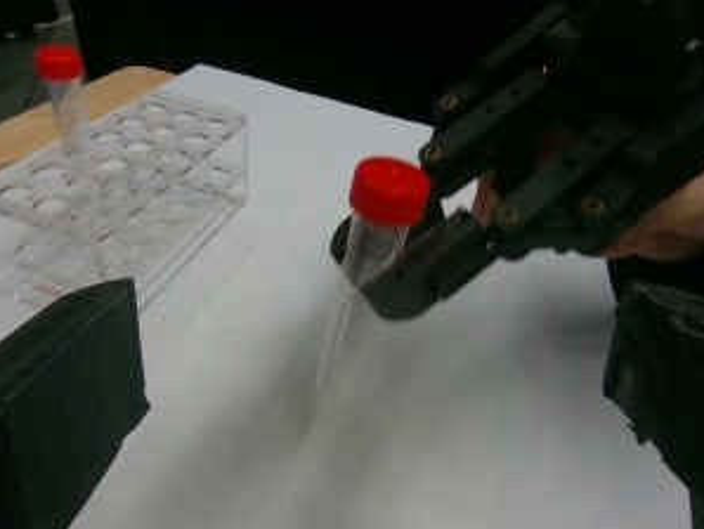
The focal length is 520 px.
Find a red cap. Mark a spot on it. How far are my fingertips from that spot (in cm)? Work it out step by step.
Where the fingertips would meet: at (369, 318), depth ≈ 11.4 cm
Red cap: at (390, 187), depth ≈ 13.3 cm
Forward = object depth - fingertip depth = 13.3 - 11.4 = 1.9 cm
Right of the fingertips ≈ 0.7 cm
Down from the fingertips ≈ -3.2 cm
Total distance = sqrt(forward^2 + right^2 + down^2) = sqrt(1.9^2 + 0.7^2 + (-3.2)^2) = 3.8 cm
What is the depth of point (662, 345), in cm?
7.6
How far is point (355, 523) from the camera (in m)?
0.23
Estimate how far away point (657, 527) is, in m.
0.23
